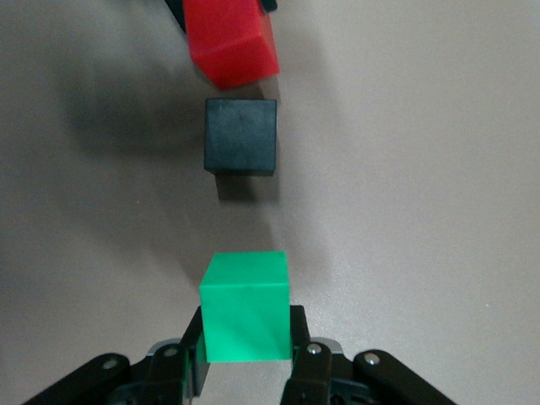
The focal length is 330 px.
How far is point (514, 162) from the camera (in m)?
0.19
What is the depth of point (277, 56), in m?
0.19
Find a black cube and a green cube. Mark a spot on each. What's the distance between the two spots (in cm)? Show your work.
Black cube: pixel (240, 126), depth ≈ 15.3 cm
Green cube: pixel (245, 286), depth ≈ 12.3 cm
Difference across the image ≈ 6.8 cm
Depth difference = 15.3 - 12.3 = 3.0 cm
Total distance = √(difference across the image² + depth difference²) = √(6.8² + 3.0²) = 7.4 cm
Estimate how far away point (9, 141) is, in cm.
18.6
